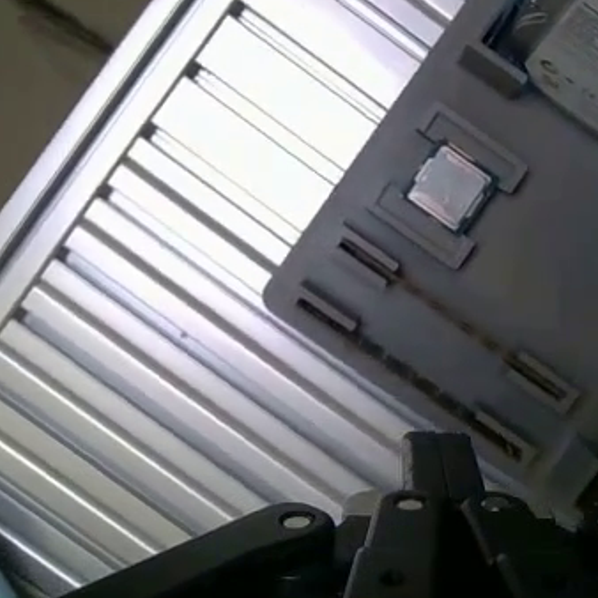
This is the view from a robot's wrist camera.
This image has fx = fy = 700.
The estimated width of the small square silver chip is four centimetres.
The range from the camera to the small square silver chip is thirty-five centimetres.
